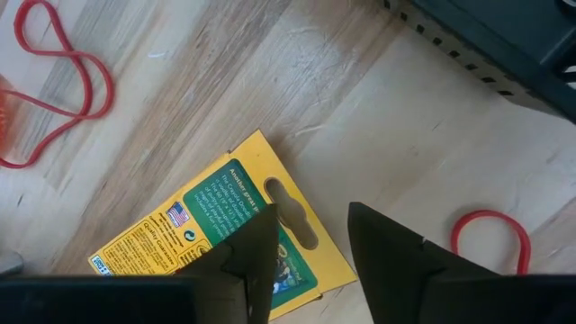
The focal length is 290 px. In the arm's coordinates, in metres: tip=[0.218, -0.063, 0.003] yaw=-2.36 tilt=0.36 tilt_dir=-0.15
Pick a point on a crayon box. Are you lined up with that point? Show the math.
Crayon box: pixel (220, 224)
Going straight down, the gripper lands at: (319, 211)
Error right in the image ≈ -0.043 m
Error up in the image ≈ -0.008 m
Image right, in the arm's axes = (cos(yaw), sin(yaw)) = (cos(-2.36), sin(-2.36)) = (-0.710, -0.704)
Image up, in the arm's axes = (-sin(yaw), cos(yaw)) = (0.704, -0.710)
Move = error right × image right + error up × image up = -0.043 × (-0.710, -0.704) + (-0.008) × (0.704, -0.710) = (0.025, 0.036) m
Target = tip + move = (0.218, -0.063) + (0.025, 0.036) = (0.243, -0.027) m
Distance to move = √(0.025² + 0.036²) = 0.044 m
Lined up (within 0.02 m)? 0.044 ≥ 0.02, so no
